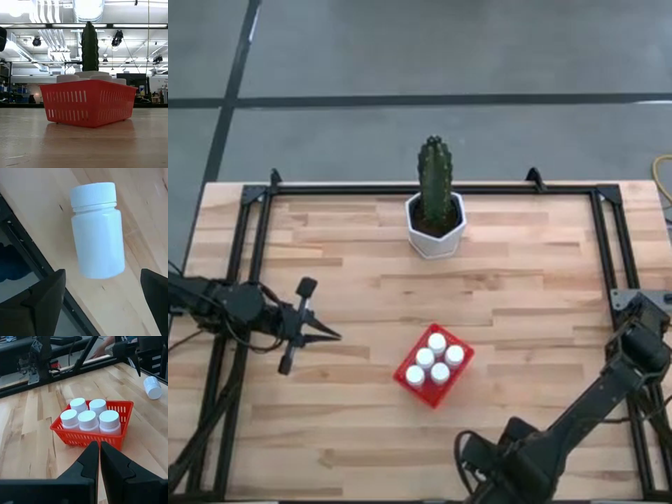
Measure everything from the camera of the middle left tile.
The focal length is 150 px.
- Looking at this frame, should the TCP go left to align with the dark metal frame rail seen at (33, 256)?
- Yes.
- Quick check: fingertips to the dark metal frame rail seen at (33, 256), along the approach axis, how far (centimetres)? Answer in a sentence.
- Depth-wise, along the approach, the dark metal frame rail seen at (33, 256) lies in front of the fingers by 4.7 centimetres.
